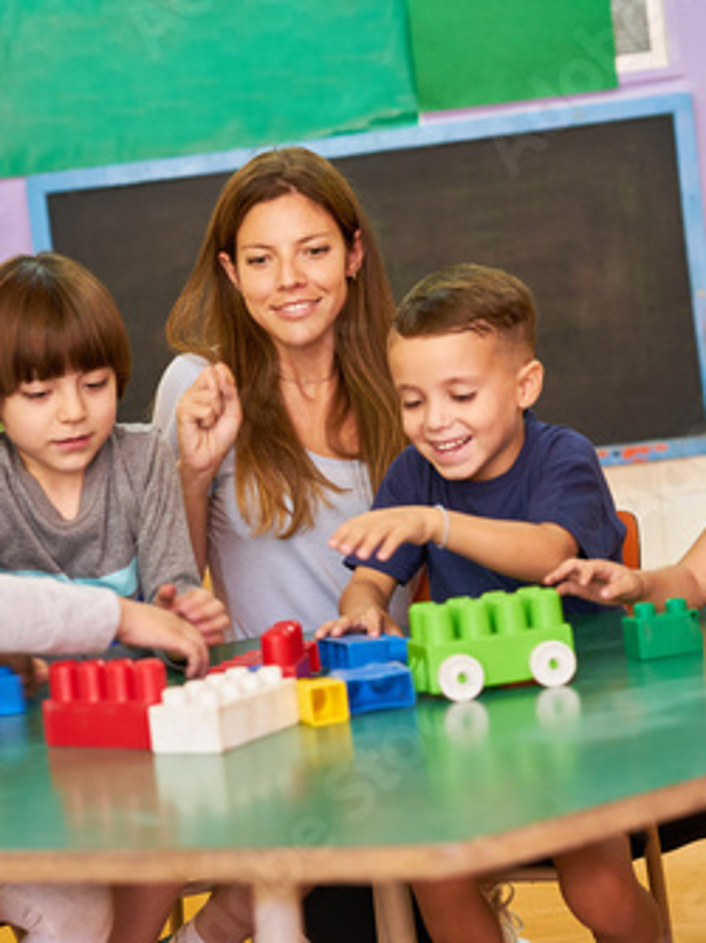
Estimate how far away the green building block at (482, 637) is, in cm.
136.9
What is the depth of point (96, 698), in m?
1.317
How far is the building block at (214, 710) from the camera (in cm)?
124.4
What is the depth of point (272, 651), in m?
1.441
